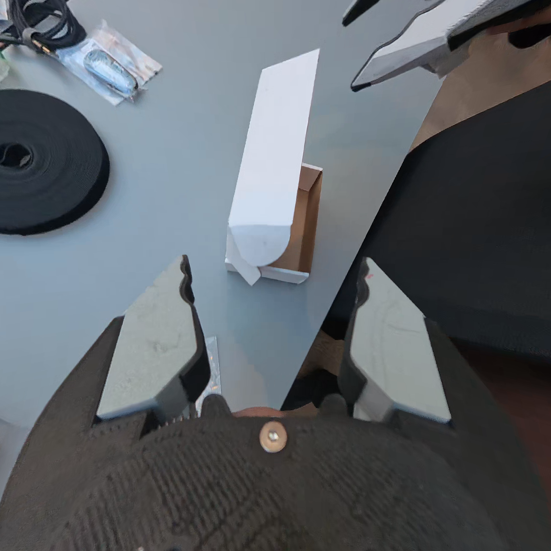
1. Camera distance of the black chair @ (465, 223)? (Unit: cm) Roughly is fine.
27 centimeters
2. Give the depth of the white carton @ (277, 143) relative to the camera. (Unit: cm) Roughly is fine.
17 centimeters
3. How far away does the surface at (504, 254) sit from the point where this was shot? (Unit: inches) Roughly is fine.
9 inches
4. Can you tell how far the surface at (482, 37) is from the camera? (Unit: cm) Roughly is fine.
169 centimeters
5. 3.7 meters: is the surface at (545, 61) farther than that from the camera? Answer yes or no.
No
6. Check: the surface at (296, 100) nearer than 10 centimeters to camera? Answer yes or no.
No
